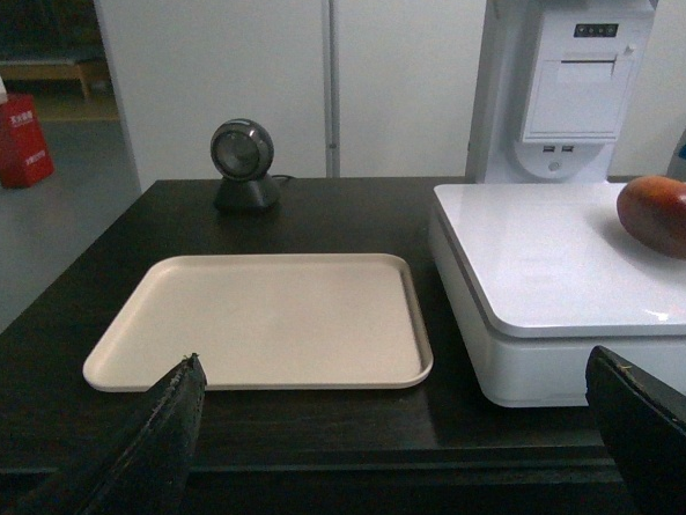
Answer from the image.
Point to the mango.
[664, 214]
